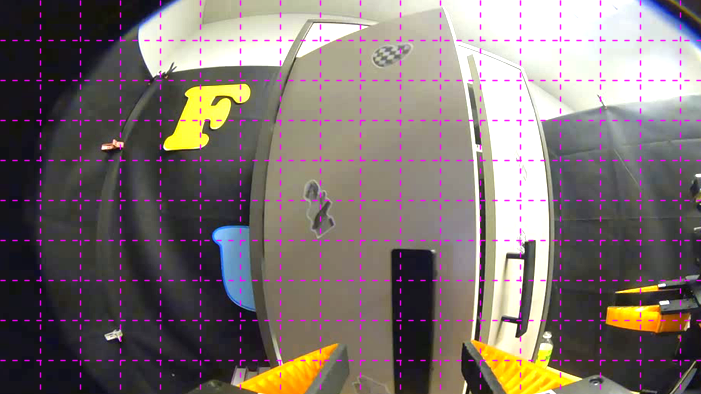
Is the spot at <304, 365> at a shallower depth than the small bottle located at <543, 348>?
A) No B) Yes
B)

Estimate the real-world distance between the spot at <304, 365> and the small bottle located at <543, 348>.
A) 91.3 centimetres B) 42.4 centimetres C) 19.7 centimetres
A)

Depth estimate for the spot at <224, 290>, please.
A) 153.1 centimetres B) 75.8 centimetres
B)

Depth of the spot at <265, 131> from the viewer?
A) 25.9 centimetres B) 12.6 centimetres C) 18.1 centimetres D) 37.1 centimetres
D)

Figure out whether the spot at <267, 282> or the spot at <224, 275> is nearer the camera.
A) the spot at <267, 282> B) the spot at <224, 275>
A)

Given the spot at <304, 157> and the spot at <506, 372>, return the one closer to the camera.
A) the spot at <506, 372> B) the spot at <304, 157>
A)

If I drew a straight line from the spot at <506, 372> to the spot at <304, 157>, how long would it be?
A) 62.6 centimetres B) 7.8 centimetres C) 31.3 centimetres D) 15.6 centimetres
C)

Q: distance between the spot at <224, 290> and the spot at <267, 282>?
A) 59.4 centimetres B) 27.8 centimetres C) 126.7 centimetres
A)

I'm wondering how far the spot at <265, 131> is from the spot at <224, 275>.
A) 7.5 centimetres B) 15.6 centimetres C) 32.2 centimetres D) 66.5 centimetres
D)

